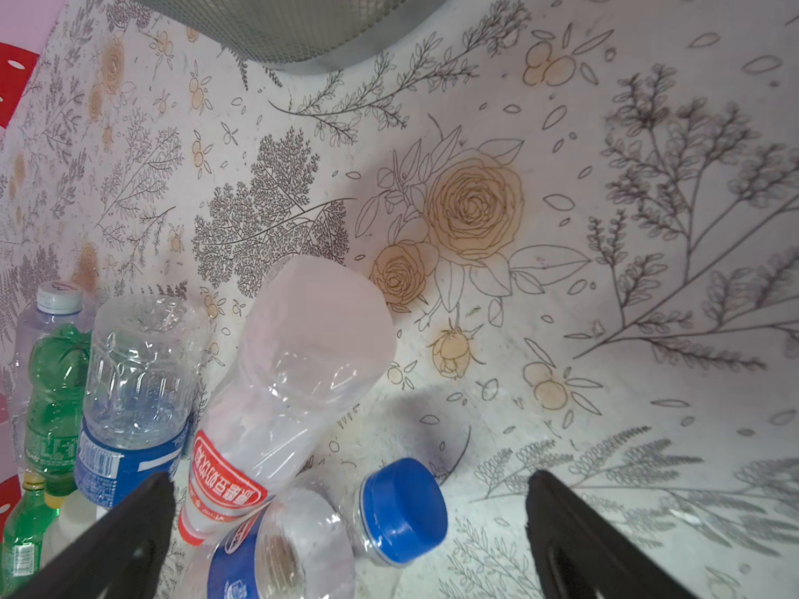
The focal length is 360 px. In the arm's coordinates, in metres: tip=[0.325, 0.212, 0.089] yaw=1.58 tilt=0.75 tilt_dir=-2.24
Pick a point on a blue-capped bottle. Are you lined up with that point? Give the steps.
Blue-capped bottle: at (315, 556)
Going straight down, the gripper lands at: (450, 408)
Gap right in the image ~ -0.046 m
Gap up in the image ~ -0.060 m
Image right, in the arm's axes = (cos(yaw), sin(yaw)) = (cos(1.58), sin(1.58)) = (-0.009, 1.000)
Image up, in the arm's axes = (-sin(yaw), cos(yaw)) = (-1.000, -0.009)
Move = gap right * image right + gap up * image up = -0.046 * (-0.009, 1.000) + (-0.060) * (-1.000, -0.009) = (0.060, -0.045) m
New position = tip + move = (0.325, 0.212) + (0.060, -0.045) = (0.385, 0.167) m
Length of the move = sqrt(0.060**2 + (-0.045)**2) = 0.075 m
Lined up (within 0.02 m)? 0.075 >= 0.02, so no
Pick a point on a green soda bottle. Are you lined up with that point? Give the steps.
Green soda bottle: at (57, 366)
Going straight down, the gripper lands at: (450, 408)
Gap right in the image ~ -0.293 m
Gap up in the image ~ -0.011 m (as if seen from straight overhead; perspective puts the point's pixel above the landing spot)
Image right, in the arm's axes = (cos(yaw), sin(yaw)) = (cos(1.58), sin(1.58)) = (-0.009, 1.000)
Image up, in the arm's axes = (-sin(yaw), cos(yaw)) = (-1.000, -0.009)
Move = gap right * image right + gap up * image up = -0.293 * (-0.009, 1.000) + (-0.011) * (-1.000, -0.009) = (0.014, -0.293) m
New position = tip + move = (0.325, 0.212) + (0.014, -0.293) = (0.339, -0.081) m
Length of the move = sqrt(0.014**2 + (-0.293)**2) = 0.293 m
Lined up (within 0.02 m)? 0.293 >= 0.02, so no
